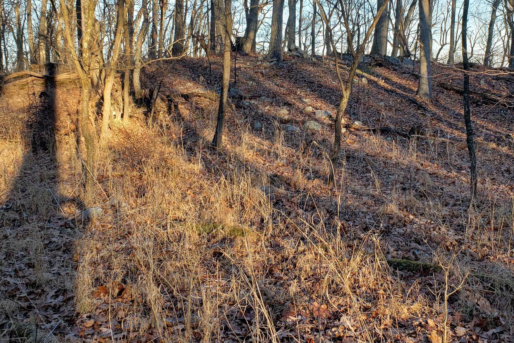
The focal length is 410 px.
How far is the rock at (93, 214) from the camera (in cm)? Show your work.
Endpoints: (82, 215), (103, 211)
True span ≈ 28.3 cm
Apparent span = √((103 - 82)² + (215 - 211)²) = 21 px
Depth = focal length × true span / apparent span = 410 × 28.3 / 21 = 552.5 cm
